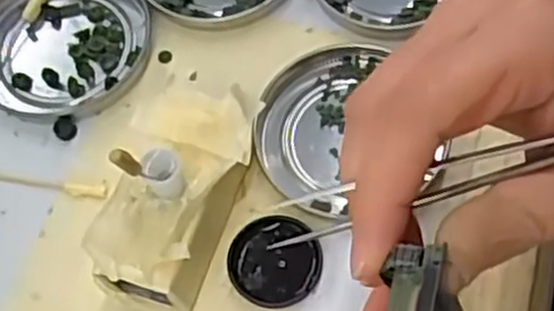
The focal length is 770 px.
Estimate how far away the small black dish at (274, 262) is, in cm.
30.0
